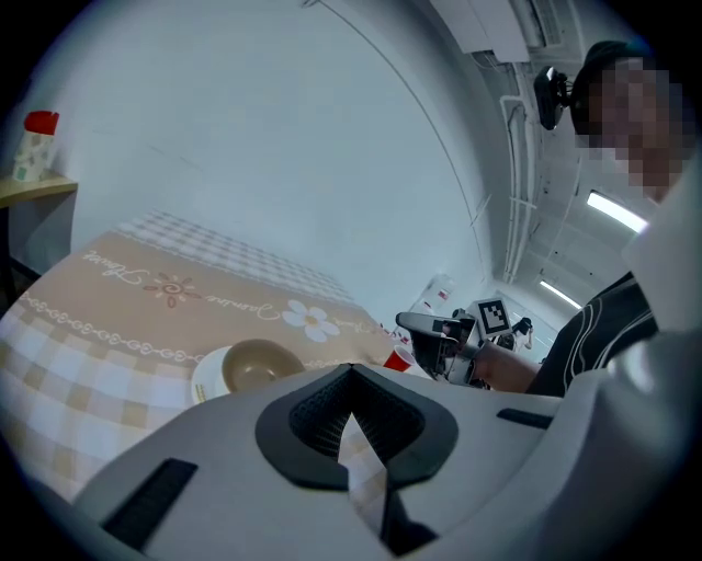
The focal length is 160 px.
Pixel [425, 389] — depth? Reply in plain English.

Close to 0.064 metres.

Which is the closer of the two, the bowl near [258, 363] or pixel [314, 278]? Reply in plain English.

Looks like the bowl near [258, 363].

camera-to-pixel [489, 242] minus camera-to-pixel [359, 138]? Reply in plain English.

Around 1.544 metres deeper.

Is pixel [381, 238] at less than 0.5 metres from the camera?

No

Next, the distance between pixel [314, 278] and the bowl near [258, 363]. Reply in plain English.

0.612 metres

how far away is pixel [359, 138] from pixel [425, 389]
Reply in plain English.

Straight line: 1.115 metres.

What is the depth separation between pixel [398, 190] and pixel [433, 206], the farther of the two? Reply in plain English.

Close to 0.247 metres.

